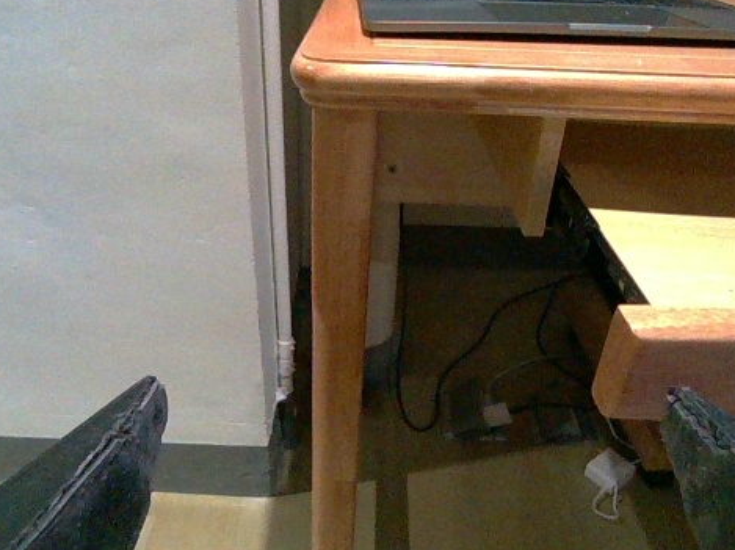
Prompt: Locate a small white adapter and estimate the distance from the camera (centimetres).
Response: (x=607, y=475), 103.4 cm

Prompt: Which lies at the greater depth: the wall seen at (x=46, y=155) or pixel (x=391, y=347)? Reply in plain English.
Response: That would be pixel (x=391, y=347).

